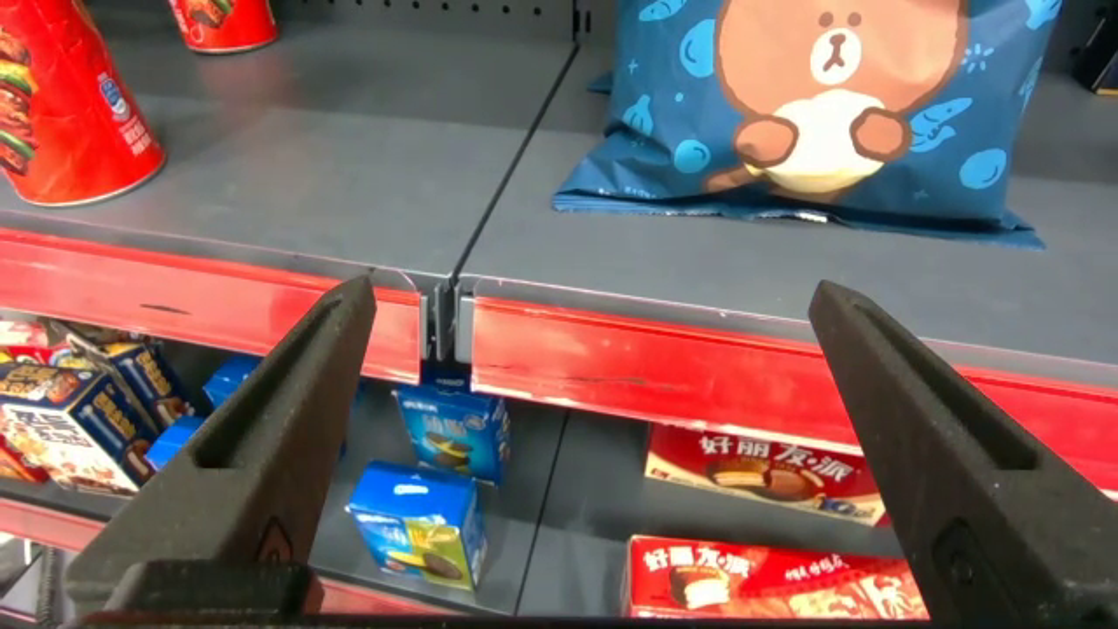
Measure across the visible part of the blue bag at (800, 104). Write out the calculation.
True span: about 17.2 cm
Edges: (614, 90), (1019, 121)
Apparent span = sqrt((1019 - 614)^2 + (121 - 90)^2) = 406 px
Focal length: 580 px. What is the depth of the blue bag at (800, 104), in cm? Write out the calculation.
Distance = focal length * true span / apparent span = 580 * 17.2 / 406 = 24.6 cm
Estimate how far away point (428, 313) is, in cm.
25.1
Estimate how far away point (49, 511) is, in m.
0.60
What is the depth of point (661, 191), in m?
0.27
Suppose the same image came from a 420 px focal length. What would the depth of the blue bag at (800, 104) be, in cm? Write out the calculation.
Distance = focal length * true span / apparent span = 420 * 17.2 / 406 = 17.8 cm
